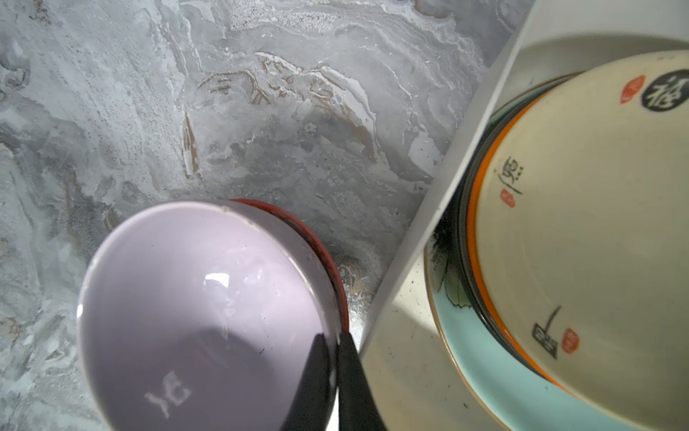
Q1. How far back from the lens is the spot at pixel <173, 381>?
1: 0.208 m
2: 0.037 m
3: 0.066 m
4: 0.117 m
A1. 4

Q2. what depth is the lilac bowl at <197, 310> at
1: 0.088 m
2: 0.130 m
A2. 2

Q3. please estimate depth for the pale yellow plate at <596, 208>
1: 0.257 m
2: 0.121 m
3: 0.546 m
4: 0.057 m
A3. 2

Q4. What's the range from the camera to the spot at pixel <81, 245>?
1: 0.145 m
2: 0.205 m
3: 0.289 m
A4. 2

